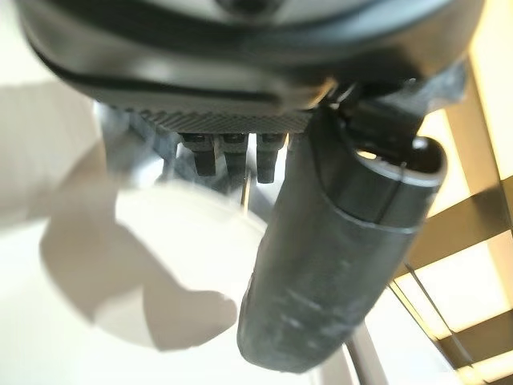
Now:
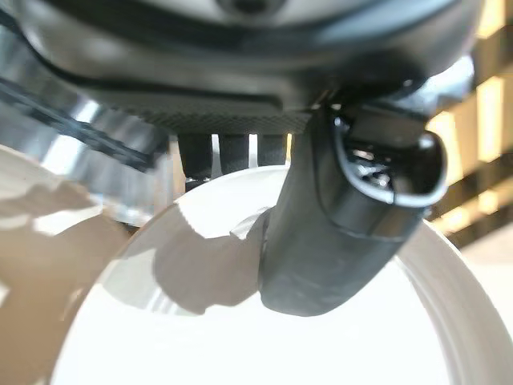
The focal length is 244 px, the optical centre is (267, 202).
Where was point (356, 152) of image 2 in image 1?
moved
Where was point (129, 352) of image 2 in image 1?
out of view
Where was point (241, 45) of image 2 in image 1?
on the gripper
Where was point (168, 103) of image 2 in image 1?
on the gripper
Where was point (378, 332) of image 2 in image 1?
out of view
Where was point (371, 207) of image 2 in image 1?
on the gripper
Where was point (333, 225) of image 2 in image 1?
on the gripper
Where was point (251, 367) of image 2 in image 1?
out of view
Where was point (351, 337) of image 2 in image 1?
out of view
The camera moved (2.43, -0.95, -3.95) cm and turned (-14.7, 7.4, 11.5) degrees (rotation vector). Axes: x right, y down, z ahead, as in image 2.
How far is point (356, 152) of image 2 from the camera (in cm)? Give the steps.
In image 1: it moved, so can't triangulate
Estimated depth ~ 5.7 cm
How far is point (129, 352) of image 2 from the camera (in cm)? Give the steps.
In image 1: out of view, so can't triangulate
Estimated depth ~ 8.8 cm
